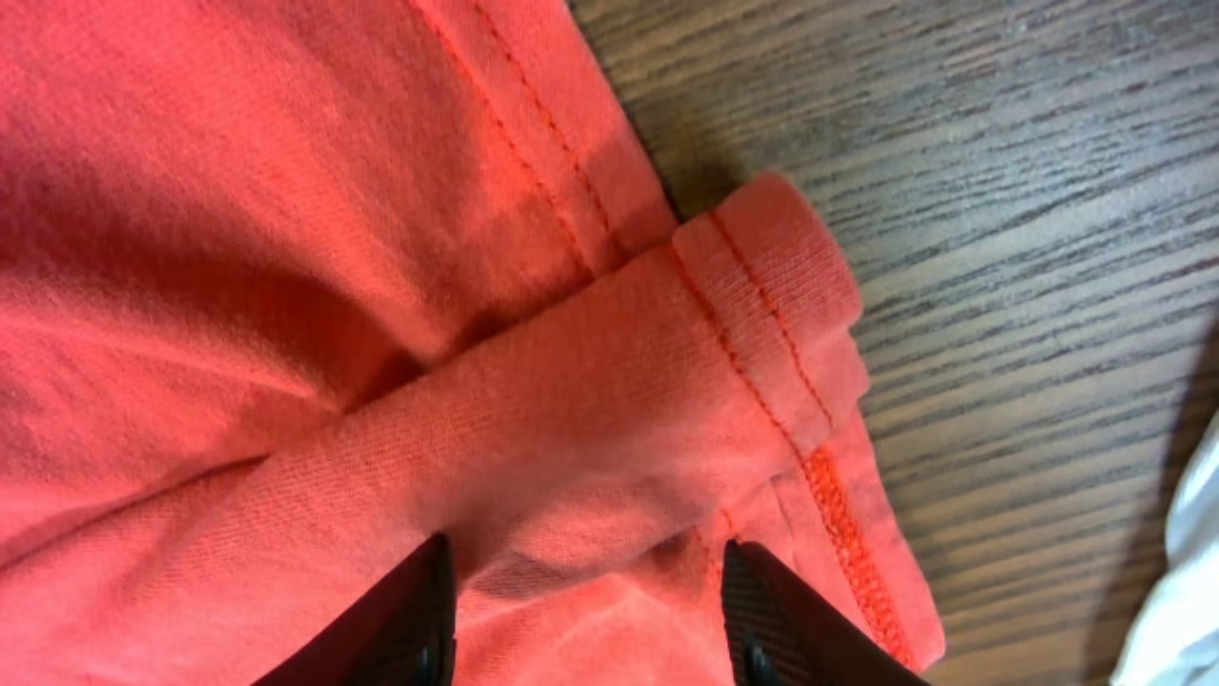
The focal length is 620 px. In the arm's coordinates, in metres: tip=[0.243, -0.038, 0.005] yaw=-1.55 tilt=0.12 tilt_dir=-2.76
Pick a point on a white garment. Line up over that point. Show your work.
White garment: at (1170, 656)
Going straight down, the gripper lands at: (601, 544)
Error right in the image ≈ 0.127 m
Error up in the image ≈ -0.051 m
Image right, in the arm's axes = (cos(yaw), sin(yaw)) = (cos(-1.55), sin(-1.55)) = (0.021, -1.000)
Image up, in the arm's axes = (-sin(yaw), cos(yaw)) = (1.000, 0.021)
Move = error right × image right + error up × image up = 0.127 × (0.021, -1.000) + (-0.051) × (1.000, 0.021) = (-0.048, -0.128) m
New position = tip + move = (0.243, -0.038) + (-0.048, -0.128) = (0.195, -0.166) m
Distance to move = √((-0.048)² + (-0.128)²) = 0.137 m
Lined up before the move (within 0.02 m)? 0.137 ≥ 0.02, so no
